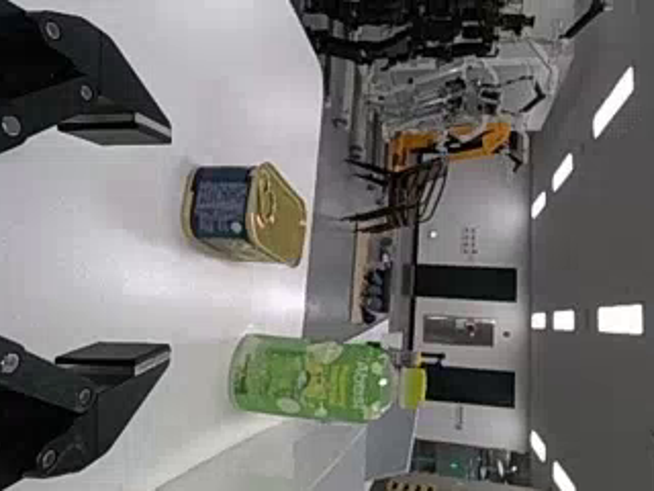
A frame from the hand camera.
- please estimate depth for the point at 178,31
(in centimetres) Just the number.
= 27.7
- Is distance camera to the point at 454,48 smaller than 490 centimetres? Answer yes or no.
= yes
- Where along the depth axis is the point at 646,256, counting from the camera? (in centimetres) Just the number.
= 386.0
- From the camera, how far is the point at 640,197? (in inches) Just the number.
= 159.5
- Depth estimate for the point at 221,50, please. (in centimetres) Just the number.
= 32.6
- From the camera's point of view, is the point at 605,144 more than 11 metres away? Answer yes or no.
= no
